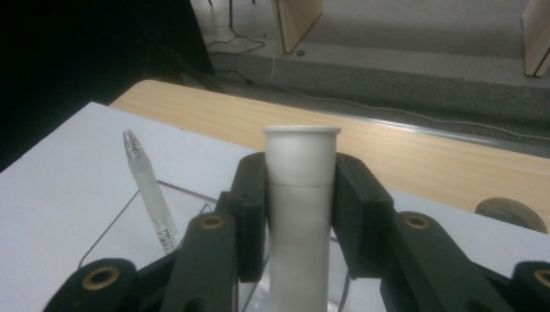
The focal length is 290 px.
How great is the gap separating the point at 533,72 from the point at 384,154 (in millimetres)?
1433

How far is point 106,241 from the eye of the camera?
0.894 ft

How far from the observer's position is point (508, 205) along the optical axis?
0.250 meters

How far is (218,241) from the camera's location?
61 mm

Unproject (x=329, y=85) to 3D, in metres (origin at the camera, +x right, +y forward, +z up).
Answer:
(0.291, 1.529, 0.376)

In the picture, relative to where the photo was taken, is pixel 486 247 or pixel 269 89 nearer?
pixel 486 247

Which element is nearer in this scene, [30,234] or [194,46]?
[30,234]

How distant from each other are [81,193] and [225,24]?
2071 millimetres

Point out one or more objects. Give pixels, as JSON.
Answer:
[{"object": "white cylinder tube", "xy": [300, 215]}]

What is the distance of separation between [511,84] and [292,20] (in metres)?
1.123

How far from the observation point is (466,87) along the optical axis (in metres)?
1.318

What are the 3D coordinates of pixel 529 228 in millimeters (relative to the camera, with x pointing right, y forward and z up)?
(209, 233, -60)

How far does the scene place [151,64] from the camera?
1.295m

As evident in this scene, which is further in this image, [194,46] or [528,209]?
[194,46]

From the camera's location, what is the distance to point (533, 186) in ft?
0.846

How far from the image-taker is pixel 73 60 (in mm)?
980

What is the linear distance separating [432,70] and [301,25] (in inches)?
31.67

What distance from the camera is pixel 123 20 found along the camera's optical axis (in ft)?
3.671
